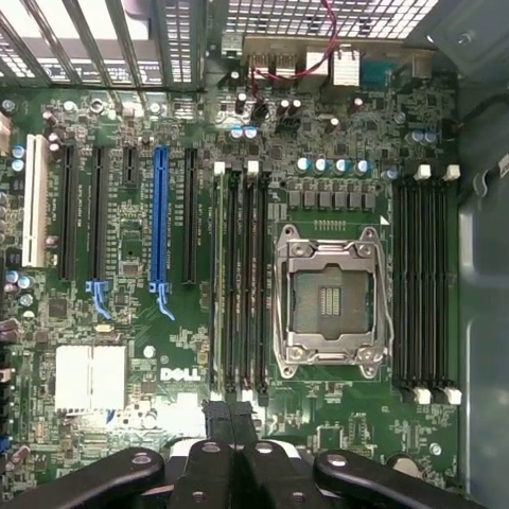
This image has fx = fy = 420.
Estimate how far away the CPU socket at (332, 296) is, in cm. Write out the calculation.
Actual size ≈ 8.3 cm
Opposite edges: (332, 240), (332, 364)
Apparent size = 364 - 240 = 124 px
Depth = focal length * actual size / apparent size = 420 * 8.3 / 124 = 28.1 cm
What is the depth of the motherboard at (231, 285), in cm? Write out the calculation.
Actual size ≈ 30.4 cm
Opposite edges: (4, 291), (456, 280)
Apparent size = sqrt((456 - 4)^2 + (291 - 280)^2) = 452 px
Depth = focal length * actual size / apparent size = 420 * 30.4 / 452 = 28.2 cm
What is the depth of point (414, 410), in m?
0.283
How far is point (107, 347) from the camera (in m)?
0.273
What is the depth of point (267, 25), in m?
0.245
